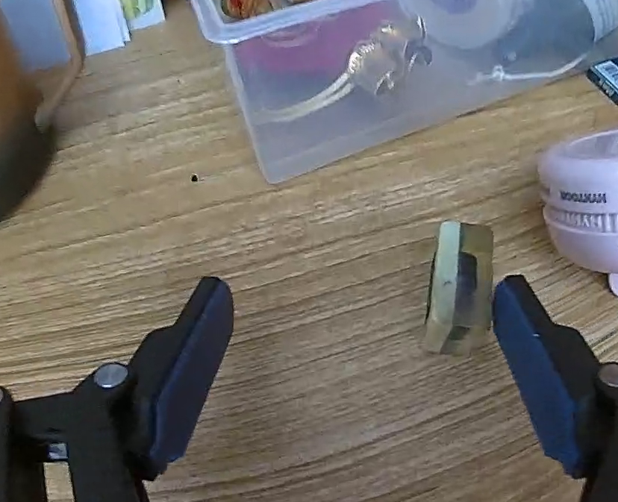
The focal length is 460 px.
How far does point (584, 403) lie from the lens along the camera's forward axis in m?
0.066

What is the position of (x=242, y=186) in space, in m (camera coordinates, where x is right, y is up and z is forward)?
(-0.026, 0.025, 0.176)

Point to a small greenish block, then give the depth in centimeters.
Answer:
(459, 289), 12.1 centimeters

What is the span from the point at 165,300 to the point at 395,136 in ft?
0.358

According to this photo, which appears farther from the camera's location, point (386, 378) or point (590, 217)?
point (386, 378)

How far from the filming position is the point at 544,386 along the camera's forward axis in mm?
79

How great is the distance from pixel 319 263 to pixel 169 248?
0.055m

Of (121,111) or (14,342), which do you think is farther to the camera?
(121,111)

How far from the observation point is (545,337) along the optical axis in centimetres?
8.4

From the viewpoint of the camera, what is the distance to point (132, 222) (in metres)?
0.171

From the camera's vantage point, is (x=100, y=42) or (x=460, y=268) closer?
(x=460, y=268)

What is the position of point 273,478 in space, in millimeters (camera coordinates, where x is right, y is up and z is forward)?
(-12, -67, 122)

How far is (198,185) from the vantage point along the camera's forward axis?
178 mm

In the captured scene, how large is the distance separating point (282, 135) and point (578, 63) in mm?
154

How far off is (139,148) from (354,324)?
12.2cm

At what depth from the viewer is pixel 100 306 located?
154 mm

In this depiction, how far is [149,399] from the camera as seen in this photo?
0.250ft

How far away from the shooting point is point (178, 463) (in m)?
0.126
